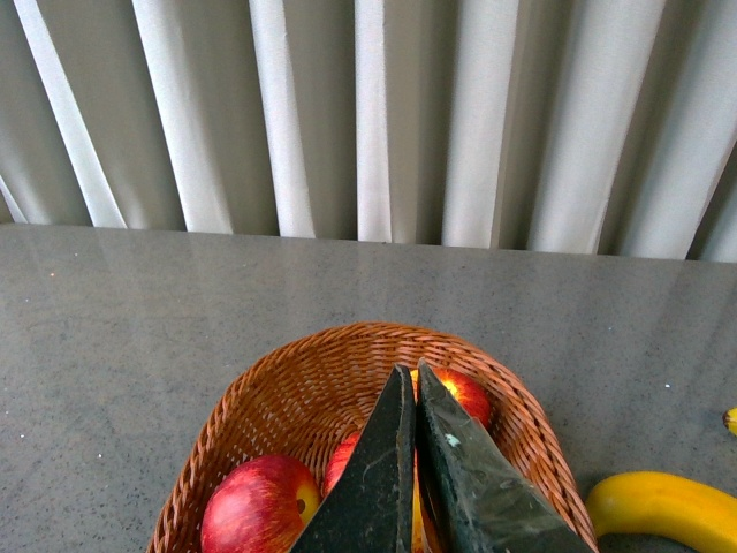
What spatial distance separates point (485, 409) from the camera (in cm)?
32.1

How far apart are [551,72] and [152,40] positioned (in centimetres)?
48.2

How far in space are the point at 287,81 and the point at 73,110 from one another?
0.292 metres

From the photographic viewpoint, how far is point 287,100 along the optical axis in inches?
22.47

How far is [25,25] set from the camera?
0.545 metres

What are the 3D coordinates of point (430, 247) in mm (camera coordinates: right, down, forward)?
(92, -54, 683)

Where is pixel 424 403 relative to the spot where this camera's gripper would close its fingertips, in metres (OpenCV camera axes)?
(0.001, 0.001, -0.017)

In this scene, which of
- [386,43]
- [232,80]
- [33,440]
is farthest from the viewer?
[232,80]

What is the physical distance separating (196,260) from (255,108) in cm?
23.0

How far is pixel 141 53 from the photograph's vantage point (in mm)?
596

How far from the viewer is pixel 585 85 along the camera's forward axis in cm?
54.1

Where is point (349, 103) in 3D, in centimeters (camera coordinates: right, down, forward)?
(-2.5, -24.2, 61.6)

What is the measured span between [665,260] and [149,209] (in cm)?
76.8

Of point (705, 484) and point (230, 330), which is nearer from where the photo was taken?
point (705, 484)

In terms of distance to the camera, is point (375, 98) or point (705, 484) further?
point (375, 98)

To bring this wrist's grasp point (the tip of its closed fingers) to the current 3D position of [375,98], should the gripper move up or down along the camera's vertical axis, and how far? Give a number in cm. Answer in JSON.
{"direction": "up", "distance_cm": 24.6}

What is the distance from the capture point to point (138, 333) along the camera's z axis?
0.515 metres

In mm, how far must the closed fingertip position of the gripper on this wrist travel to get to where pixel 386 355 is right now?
304

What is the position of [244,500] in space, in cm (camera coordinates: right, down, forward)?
(-6.5, 11.4, 24.0)

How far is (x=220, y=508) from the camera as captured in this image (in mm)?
243

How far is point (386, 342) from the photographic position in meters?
0.400

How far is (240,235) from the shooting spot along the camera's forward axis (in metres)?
0.725

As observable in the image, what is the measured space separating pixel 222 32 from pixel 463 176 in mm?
355

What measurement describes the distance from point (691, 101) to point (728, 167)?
111 mm

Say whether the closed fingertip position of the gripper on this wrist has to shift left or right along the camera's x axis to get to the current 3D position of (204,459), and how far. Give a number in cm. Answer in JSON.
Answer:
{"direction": "left", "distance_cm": 11.3}

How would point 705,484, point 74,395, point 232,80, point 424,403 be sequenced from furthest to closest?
point 232,80
point 74,395
point 705,484
point 424,403

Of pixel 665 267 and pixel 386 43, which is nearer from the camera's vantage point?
pixel 386 43
